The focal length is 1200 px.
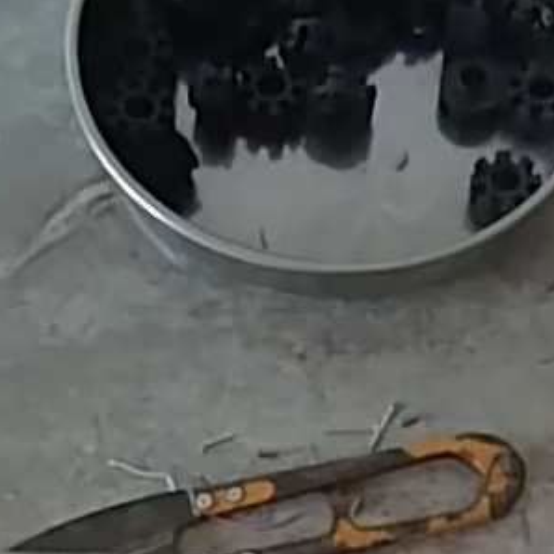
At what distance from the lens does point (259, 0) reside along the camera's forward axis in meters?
0.34

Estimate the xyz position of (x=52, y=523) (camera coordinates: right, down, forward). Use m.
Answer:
(-0.052, 0.058, 0.289)

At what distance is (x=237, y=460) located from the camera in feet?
0.97

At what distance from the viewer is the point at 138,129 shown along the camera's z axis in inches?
12.94

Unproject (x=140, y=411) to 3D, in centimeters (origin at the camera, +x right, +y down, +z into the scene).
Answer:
(-3.4, 3.4, 30.5)

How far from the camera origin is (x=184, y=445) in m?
0.30

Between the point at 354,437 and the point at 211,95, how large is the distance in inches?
3.98

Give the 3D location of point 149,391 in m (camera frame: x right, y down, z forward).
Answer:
(-0.032, 0.029, 0.308)

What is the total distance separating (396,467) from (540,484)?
0.04 metres

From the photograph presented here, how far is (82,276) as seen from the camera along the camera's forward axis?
32.3 cm

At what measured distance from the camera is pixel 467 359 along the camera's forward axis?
309mm

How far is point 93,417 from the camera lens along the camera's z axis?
0.997ft

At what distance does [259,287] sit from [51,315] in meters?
0.05

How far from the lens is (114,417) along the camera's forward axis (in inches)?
11.98

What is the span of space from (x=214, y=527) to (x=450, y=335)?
7.8 cm

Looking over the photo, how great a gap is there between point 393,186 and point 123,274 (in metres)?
0.08

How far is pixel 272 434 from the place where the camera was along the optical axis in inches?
11.84

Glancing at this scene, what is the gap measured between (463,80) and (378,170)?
0.04 metres
